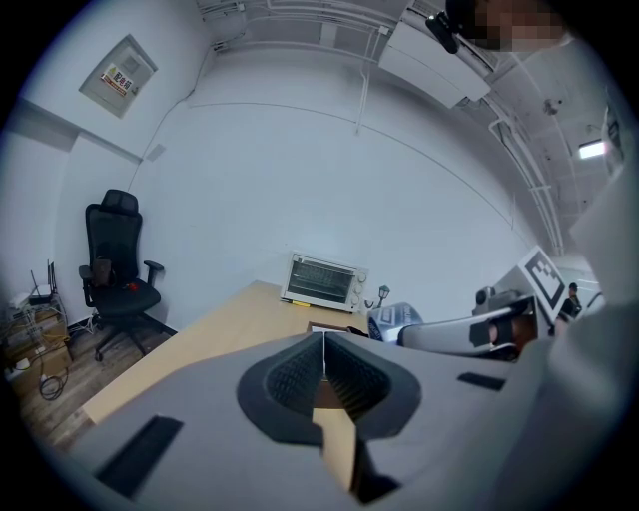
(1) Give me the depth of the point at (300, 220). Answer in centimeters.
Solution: 96.7
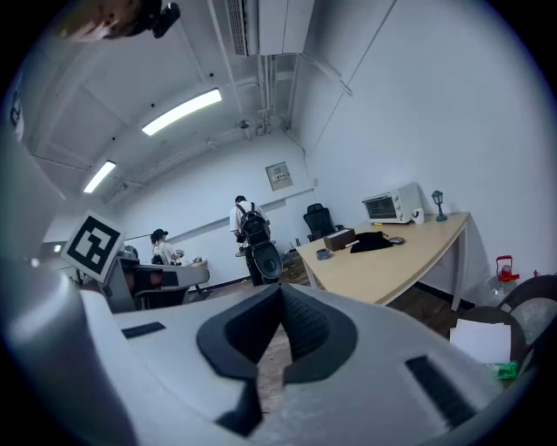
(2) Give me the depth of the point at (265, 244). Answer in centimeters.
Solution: 156.4
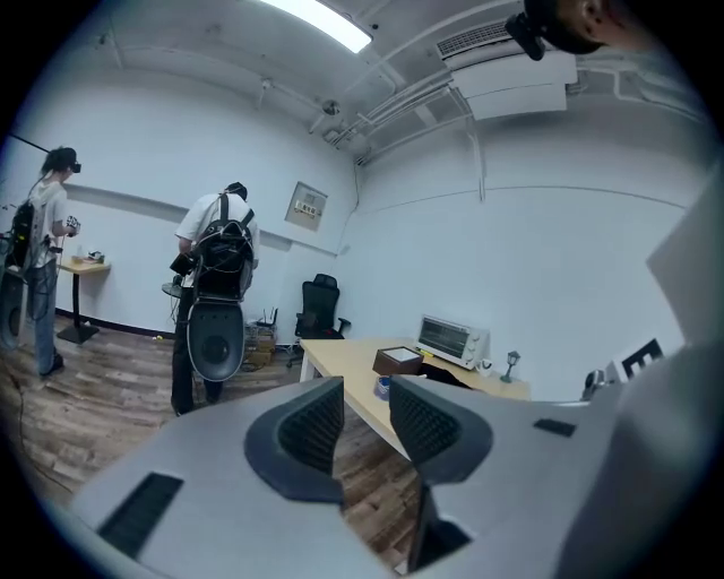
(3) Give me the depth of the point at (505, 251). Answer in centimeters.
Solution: 98.9
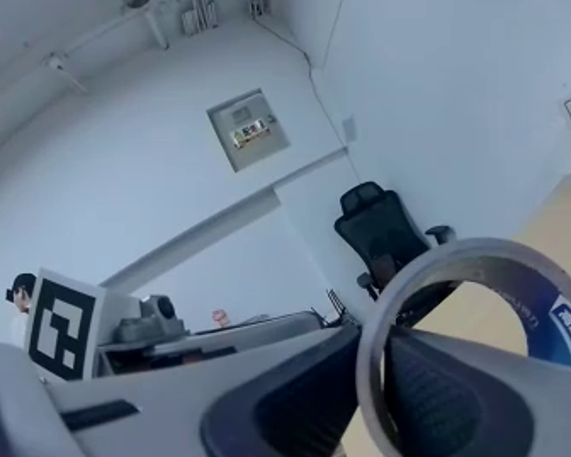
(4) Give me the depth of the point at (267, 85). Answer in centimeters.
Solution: 196.8
